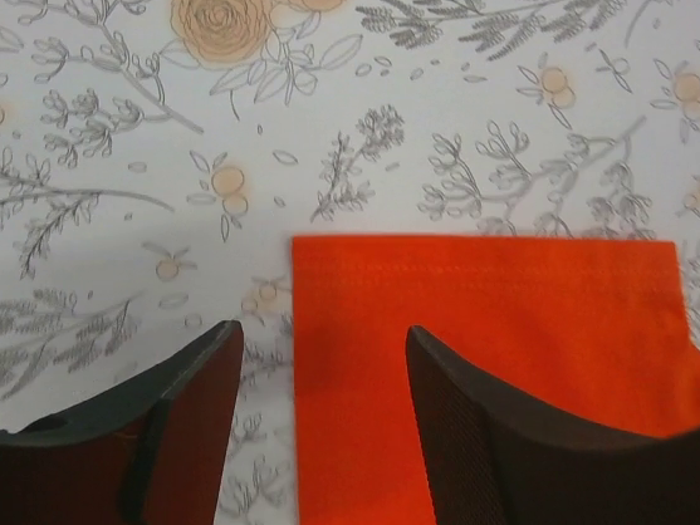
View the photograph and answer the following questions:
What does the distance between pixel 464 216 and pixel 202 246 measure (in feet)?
0.345

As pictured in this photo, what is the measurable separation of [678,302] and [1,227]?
0.276 m

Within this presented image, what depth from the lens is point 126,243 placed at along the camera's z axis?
7.42 inches

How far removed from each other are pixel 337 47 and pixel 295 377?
0.133 meters

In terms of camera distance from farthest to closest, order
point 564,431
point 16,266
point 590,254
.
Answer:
point 590,254
point 16,266
point 564,431

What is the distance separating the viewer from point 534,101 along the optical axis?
206mm

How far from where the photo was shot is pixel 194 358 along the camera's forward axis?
0.109 metres

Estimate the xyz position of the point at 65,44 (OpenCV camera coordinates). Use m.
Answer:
(-0.111, -0.085, 0.186)

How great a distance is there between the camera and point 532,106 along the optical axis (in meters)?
0.206

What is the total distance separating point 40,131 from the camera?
7.29 inches

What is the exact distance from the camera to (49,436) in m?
0.063

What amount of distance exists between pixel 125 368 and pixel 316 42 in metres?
0.150

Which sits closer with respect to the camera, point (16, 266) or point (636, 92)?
point (16, 266)

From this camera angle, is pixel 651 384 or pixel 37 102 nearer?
pixel 37 102

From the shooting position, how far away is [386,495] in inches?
7.73

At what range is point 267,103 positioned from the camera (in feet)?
0.638

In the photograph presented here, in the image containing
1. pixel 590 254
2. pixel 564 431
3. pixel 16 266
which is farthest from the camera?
pixel 590 254

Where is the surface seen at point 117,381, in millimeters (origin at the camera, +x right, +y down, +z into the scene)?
(-92, 47, 188)

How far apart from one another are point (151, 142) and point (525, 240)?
0.507 feet

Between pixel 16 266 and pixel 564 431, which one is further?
pixel 16 266

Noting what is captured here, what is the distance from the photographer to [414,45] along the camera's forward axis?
0.201 m

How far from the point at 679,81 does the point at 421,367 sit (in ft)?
0.592

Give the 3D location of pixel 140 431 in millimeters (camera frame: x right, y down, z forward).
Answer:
(-31, 25, 71)
